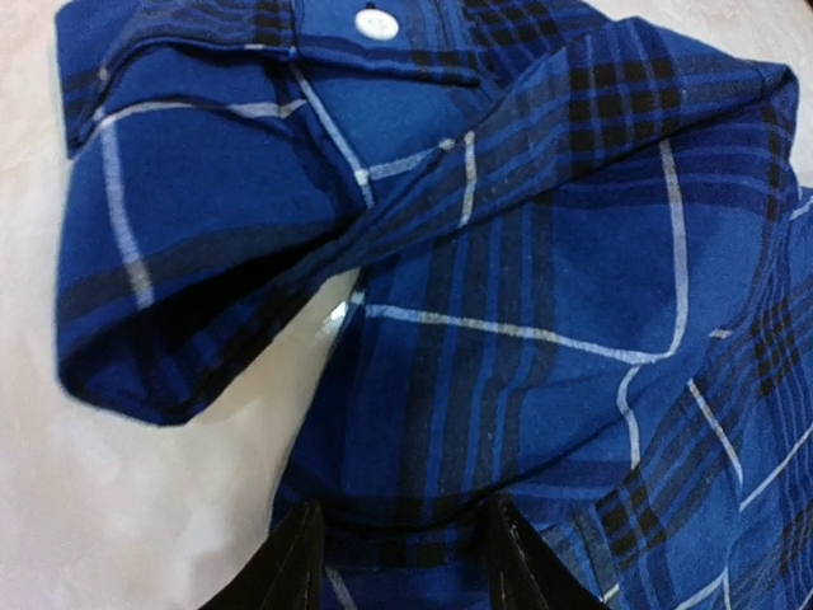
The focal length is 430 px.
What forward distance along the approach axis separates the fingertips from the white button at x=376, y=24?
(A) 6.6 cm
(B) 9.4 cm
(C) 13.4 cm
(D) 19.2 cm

(A) 6.6 cm

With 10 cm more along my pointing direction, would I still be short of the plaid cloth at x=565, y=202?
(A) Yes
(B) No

(B) No

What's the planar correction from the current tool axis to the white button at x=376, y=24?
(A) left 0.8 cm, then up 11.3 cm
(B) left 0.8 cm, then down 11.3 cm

(A) left 0.8 cm, then up 11.3 cm

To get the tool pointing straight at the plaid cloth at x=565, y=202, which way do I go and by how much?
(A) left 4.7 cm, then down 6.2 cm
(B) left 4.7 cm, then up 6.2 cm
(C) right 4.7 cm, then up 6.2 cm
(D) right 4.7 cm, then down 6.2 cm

(C) right 4.7 cm, then up 6.2 cm

